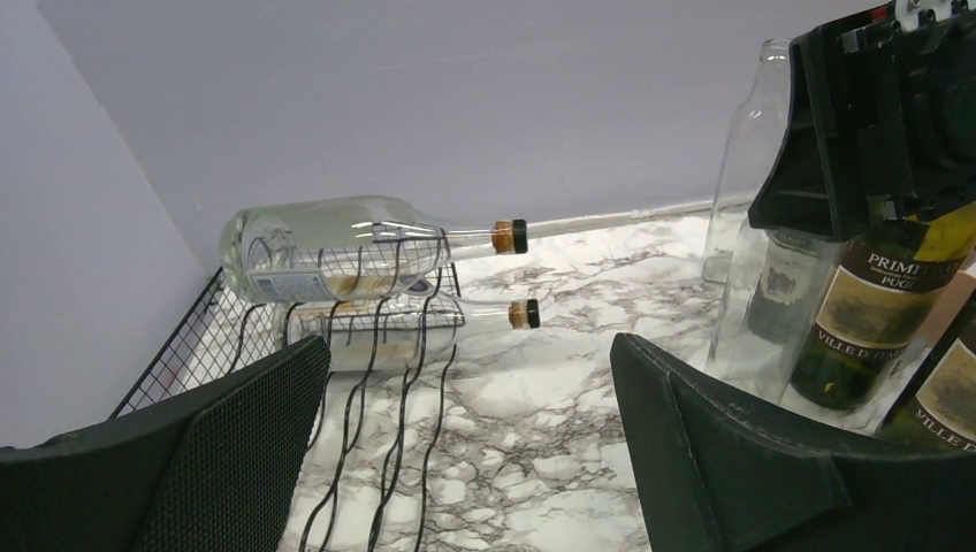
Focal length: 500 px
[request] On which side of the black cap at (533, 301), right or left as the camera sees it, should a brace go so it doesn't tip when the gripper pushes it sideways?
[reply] right
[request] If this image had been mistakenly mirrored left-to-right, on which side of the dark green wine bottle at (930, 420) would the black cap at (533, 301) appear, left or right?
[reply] right
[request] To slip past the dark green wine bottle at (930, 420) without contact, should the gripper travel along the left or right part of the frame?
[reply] left
